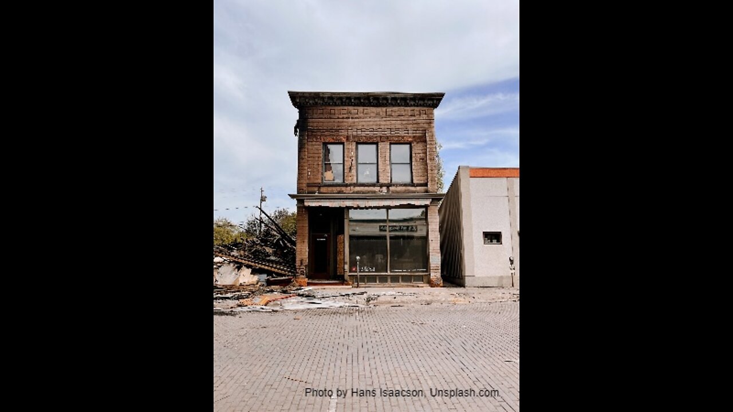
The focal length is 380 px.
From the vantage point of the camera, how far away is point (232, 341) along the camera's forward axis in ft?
28.6

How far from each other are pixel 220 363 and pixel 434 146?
603 inches

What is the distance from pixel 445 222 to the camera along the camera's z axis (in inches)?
928

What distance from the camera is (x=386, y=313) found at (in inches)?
492

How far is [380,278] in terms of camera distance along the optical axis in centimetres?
1869

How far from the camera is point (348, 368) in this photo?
6.52 m

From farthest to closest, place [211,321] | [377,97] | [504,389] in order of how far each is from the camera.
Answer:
[377,97] > [504,389] > [211,321]

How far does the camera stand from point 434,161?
19.3m

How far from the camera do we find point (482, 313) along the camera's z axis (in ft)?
40.3

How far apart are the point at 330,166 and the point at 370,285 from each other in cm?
625

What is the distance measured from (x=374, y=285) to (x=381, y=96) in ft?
30.8

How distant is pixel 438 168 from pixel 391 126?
20649mm

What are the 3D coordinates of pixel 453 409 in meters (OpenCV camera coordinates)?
(1.09, 2.56, 4.79)

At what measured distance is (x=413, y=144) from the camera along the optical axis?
19453 millimetres

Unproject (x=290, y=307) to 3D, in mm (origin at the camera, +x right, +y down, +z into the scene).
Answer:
(-2701, 3619, 13609)

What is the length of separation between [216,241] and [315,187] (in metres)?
10.4

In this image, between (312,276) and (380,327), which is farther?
(312,276)

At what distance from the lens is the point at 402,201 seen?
18.7 metres

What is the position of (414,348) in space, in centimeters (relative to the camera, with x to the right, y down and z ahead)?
(99, 291, 779)

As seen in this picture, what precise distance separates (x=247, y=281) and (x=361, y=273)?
6205mm

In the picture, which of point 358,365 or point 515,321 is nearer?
point 358,365

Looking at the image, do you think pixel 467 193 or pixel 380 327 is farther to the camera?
pixel 467 193

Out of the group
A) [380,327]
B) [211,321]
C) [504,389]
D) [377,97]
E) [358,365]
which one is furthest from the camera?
[377,97]
